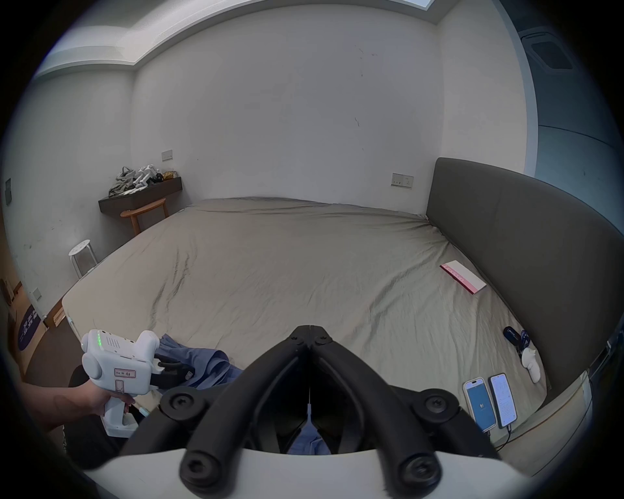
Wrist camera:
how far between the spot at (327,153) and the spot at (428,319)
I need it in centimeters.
122.4cm
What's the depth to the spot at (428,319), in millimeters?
454mm
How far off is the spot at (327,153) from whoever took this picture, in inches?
48.5in
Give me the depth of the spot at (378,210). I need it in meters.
1.310m
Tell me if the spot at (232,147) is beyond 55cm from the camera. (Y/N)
Y
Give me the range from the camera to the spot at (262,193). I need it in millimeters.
1440mm
